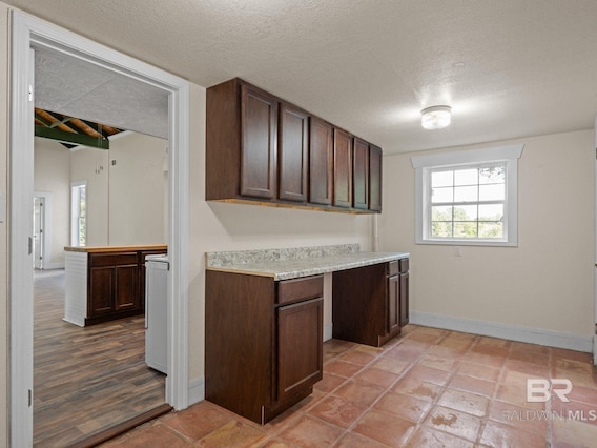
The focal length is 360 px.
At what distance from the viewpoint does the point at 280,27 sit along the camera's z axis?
1868 mm

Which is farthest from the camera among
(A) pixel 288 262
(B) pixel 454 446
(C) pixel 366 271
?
(C) pixel 366 271

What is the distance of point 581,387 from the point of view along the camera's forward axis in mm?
2825

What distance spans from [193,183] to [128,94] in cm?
90

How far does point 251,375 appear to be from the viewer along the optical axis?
90.5 inches

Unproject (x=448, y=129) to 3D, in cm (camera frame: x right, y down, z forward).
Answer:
(157, -98, 375)

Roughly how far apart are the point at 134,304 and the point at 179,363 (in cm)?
284

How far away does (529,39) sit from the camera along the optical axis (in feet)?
6.47

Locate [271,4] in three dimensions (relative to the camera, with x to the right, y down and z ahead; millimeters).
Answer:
(-126, -1023, 1666)

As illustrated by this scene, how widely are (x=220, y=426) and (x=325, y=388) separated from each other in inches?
34.7

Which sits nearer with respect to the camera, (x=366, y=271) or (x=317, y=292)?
(x=317, y=292)

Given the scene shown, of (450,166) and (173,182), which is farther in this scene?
(450,166)

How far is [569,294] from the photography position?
148 inches

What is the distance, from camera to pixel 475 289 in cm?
429

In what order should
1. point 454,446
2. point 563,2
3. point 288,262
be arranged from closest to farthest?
point 563,2, point 454,446, point 288,262

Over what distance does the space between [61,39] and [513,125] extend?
3.79 meters

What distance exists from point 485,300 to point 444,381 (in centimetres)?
170

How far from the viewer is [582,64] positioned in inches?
89.2

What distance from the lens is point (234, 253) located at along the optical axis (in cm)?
284

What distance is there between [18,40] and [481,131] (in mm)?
3906

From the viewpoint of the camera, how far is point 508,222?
411cm

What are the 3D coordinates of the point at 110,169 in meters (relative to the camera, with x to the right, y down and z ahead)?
(-4.12, -1.19, 7.79)

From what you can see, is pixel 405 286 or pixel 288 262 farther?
pixel 405 286
